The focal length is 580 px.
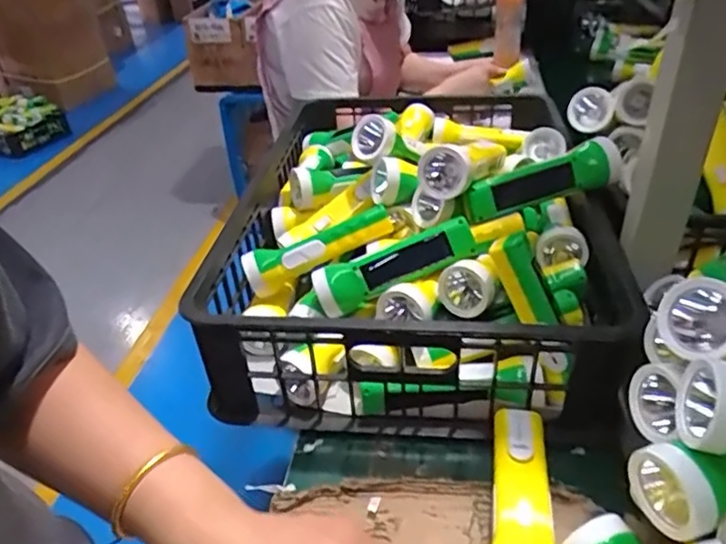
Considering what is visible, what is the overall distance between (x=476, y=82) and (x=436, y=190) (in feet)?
2.042

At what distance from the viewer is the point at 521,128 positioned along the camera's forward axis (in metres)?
0.891

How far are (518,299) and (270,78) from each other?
768mm

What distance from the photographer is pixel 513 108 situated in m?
0.887

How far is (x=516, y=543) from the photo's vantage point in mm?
410

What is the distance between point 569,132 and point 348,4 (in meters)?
0.463

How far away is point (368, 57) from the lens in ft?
3.372

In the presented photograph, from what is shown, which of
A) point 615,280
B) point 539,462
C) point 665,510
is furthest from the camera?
point 615,280

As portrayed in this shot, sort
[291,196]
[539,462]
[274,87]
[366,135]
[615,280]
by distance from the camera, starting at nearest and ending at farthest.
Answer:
[539,462], [615,280], [366,135], [291,196], [274,87]

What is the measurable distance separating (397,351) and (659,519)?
0.260 meters

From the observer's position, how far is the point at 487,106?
0.915 m

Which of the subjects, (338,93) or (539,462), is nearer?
(539,462)

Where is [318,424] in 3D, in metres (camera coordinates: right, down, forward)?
(-0.043, 0.146, 0.556)

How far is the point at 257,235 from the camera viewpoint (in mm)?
691

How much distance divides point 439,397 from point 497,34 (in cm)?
109.2

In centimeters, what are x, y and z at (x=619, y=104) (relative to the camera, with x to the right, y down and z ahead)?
(29.4, -19.2, 66.6)

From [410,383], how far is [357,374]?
0.158ft

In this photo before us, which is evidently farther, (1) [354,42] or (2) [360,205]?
(1) [354,42]

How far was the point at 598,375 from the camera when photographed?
18.89 inches

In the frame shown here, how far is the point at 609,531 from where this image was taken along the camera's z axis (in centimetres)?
39.6

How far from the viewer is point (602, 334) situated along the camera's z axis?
454mm

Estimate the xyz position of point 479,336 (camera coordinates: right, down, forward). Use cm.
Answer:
(9.4, 5.3, 47.0)

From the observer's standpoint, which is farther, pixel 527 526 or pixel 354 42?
pixel 354 42
